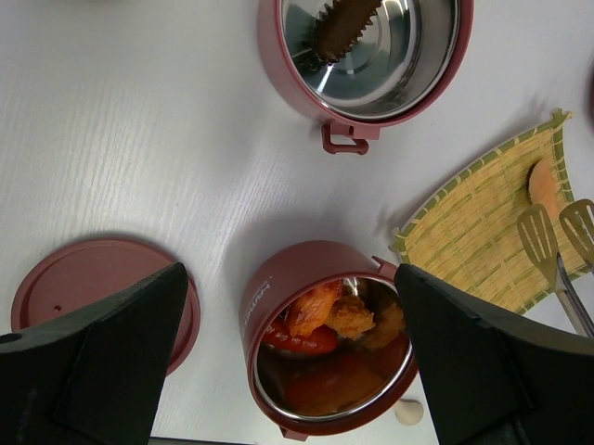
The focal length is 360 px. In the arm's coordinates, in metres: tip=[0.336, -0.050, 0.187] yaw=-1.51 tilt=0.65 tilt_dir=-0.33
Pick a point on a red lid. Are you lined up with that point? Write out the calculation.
Red lid: at (81, 273)
Spot straight below the gripper: (239, 194)
Error right in the picture ≈ -0.131 m
Error up in the picture ≈ -0.060 m
Picture right, in the arm's axes = (cos(yaw), sin(yaw)) = (cos(-1.51), sin(-1.51)) = (0.061, -0.998)
Picture up, in the arm's axes = (-sin(yaw), cos(yaw)) = (0.998, 0.061)
Move = error right × picture right + error up × picture up = -0.131 × (0.061, -0.998) + (-0.060) × (0.998, 0.061) = (-0.068, 0.127) m
Target = tip + move = (0.336, -0.050) + (-0.068, 0.127) = (0.268, 0.077) m
Distance to move = √((-0.068)² + 0.127²) = 0.144 m
Lined up (within 0.02 m)? 0.144 ≥ 0.02, so no
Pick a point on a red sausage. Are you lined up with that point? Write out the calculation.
Red sausage: at (322, 342)
Spot straight below the gripper: (239, 194)
Error right in the picture ≈ 0.072 m
Error up in the picture ≈ -0.142 m
Picture right, in the arm's axes = (cos(yaw), sin(yaw)) = (cos(-1.51), sin(-1.51)) = (0.061, -0.998)
Picture up, in the arm's axes = (-sin(yaw), cos(yaw)) = (0.998, 0.061)
Move = error right × picture right + error up × picture up = 0.072 × (0.061, -0.998) + (-0.142) × (0.998, 0.061) = (-0.137, -0.081) m
Target = tip + move = (0.336, -0.050) + (-0.137, -0.081) = (0.199, -0.131) m
Distance to move = √((-0.137)² + (-0.081)²) = 0.159 m
Lined up (within 0.02 m)? 0.159 ≥ 0.02, so no
